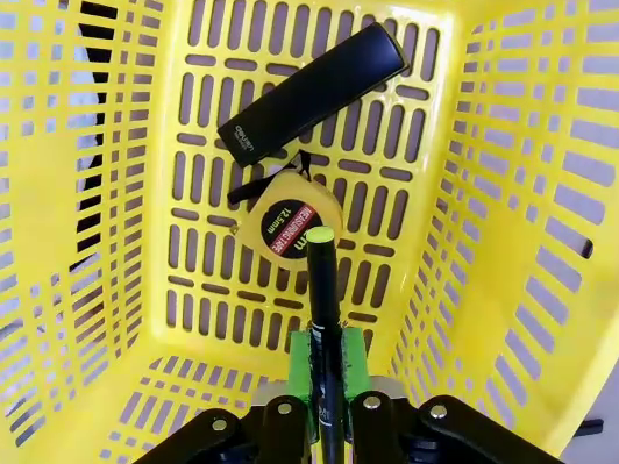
the yellow-and-black tape measure depth estimate (centimeters):
26.0
greater camera distance (the point at 296,134, the thin black pen):
point at 296,134
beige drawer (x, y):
Not found.
